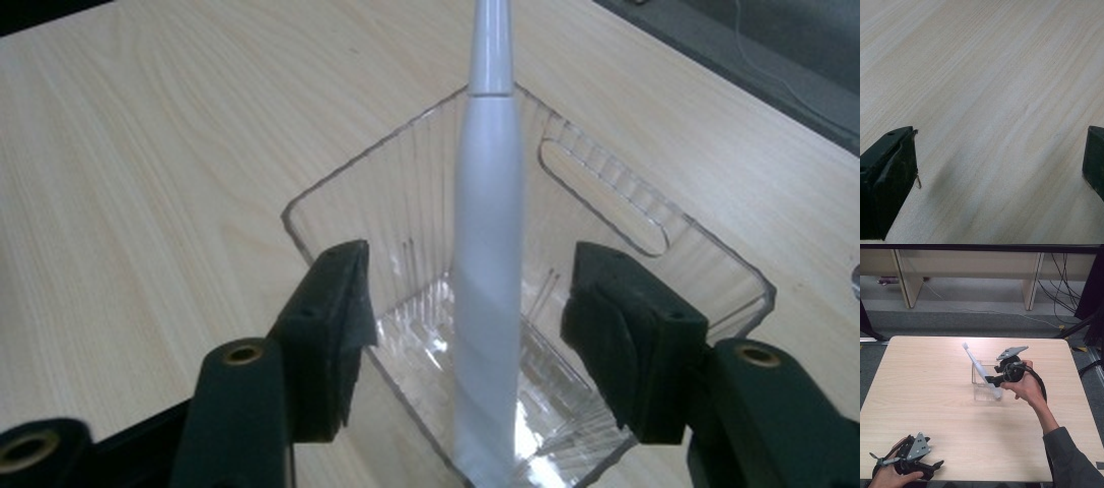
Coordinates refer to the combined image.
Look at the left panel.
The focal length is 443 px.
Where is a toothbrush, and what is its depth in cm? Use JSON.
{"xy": [487, 253], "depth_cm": 14.7}
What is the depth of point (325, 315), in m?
0.07
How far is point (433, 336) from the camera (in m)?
0.23
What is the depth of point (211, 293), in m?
0.24
